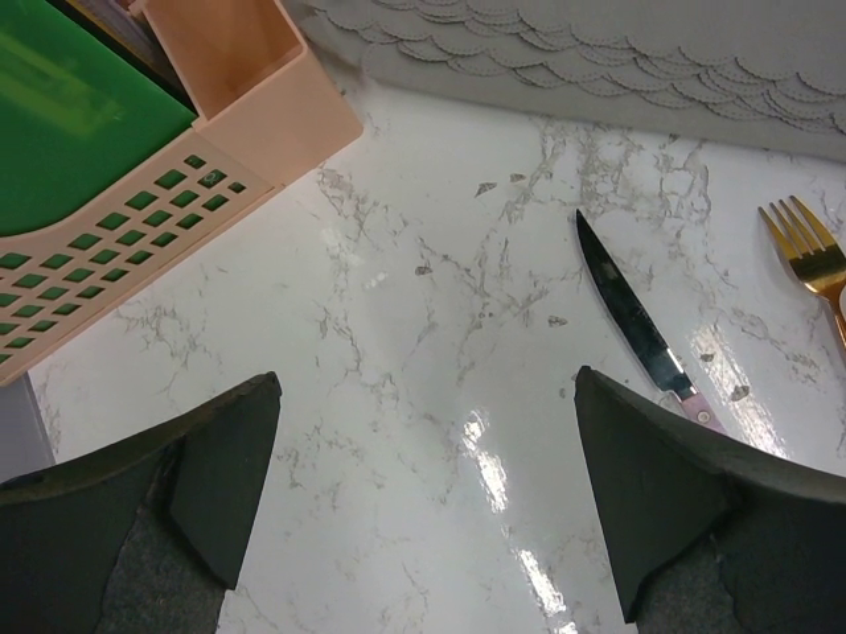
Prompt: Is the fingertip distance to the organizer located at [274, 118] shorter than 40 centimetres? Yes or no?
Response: yes

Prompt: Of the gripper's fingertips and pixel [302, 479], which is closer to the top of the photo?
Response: the gripper's fingertips

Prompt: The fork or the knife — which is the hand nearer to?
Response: the knife

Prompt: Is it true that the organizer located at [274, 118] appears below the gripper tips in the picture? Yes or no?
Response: no

